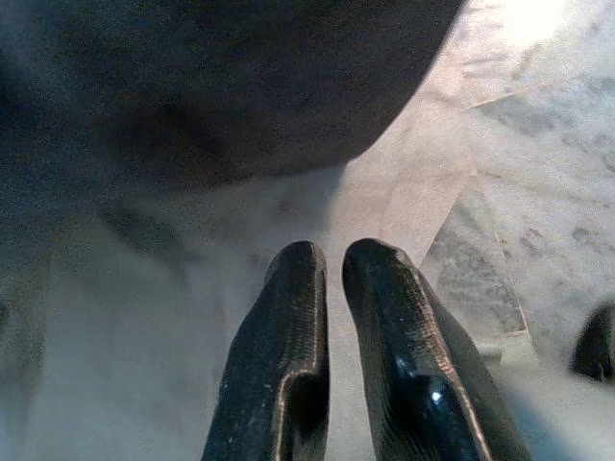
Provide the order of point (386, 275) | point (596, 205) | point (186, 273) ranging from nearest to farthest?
1. point (386, 275)
2. point (596, 205)
3. point (186, 273)

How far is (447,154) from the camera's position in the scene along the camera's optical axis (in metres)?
0.616

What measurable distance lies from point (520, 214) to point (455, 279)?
13.7 centimetres

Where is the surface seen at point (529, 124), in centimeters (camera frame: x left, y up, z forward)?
(-34.0, 16.4, 60.5)

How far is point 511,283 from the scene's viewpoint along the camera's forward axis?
588mm

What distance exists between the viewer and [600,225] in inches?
22.55

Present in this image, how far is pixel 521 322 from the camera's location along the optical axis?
58.2 cm

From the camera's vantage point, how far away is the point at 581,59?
1.989ft

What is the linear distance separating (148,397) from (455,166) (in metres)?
0.657

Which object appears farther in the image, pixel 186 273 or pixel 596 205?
pixel 186 273

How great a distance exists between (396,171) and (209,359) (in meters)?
0.452

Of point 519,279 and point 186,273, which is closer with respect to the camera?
point 519,279

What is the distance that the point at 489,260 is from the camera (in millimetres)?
596

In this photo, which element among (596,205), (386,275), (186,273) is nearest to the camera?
(386,275)

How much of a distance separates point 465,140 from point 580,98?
0.605 feet

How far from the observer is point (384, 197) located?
621 mm

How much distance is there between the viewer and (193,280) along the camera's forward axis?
0.704 meters

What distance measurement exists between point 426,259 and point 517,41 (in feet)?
1.242

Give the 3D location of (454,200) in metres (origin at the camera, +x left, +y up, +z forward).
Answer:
(-0.222, 0.046, 0.606)

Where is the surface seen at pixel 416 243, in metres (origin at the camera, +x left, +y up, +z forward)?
(-0.165, -0.021, 0.614)

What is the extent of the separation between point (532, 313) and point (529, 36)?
43.6 cm

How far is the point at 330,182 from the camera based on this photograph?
642 millimetres

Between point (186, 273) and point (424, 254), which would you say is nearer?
point (424, 254)
